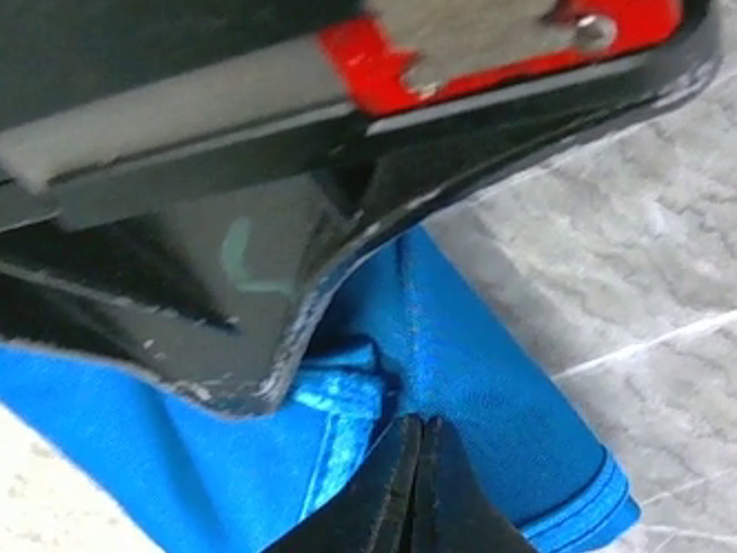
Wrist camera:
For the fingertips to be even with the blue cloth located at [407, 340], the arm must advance 1.3 cm.
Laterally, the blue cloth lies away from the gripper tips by 0.2 cm to the left.
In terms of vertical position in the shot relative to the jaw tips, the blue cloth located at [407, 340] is further up.
